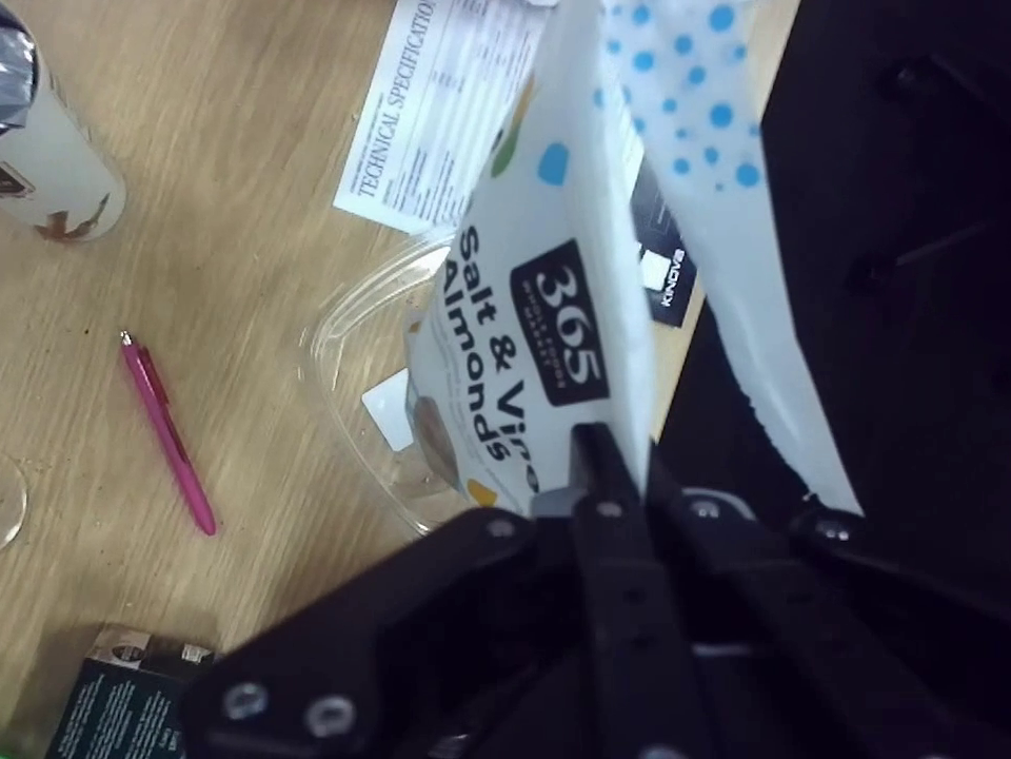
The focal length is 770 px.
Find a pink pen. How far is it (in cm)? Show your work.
Position in the image: (134, 351)
Endpoints: (125, 331), (212, 534)
Apparent size = √((212 − 125)² + (534 − 331)²) = 221 px
Physical size ≈ 14.0 cm
Distance from the camera = focal length × physical size ÷ apparent size = 770 × 14.0 ÷ 221 = 48.8 cm
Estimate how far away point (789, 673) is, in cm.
8.7
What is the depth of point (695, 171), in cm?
14.1
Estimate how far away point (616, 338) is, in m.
0.152
